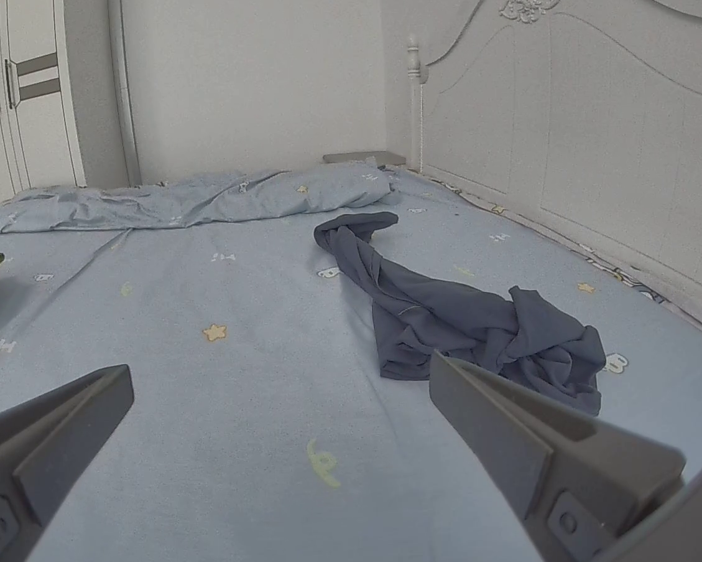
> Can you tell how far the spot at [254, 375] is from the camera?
Roughly 0.365 metres from the viewpoint.
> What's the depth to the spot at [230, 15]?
It's 1.290 metres away.
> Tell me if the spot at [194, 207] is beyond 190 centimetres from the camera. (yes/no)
No
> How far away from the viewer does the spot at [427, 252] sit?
Close to 0.669 metres.
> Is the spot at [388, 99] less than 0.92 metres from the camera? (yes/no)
No
